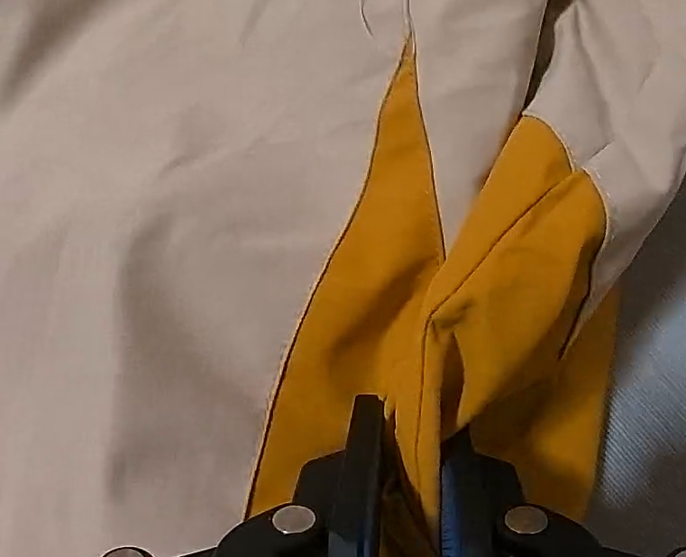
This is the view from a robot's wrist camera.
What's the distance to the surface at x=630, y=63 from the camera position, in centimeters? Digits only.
12.9

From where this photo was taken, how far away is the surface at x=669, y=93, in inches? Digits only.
4.6

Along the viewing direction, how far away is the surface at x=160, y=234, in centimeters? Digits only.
15.7

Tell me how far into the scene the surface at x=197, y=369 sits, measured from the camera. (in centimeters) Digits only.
14.2

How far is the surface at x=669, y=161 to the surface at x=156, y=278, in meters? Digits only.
0.139

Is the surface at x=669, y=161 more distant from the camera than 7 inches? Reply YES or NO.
NO

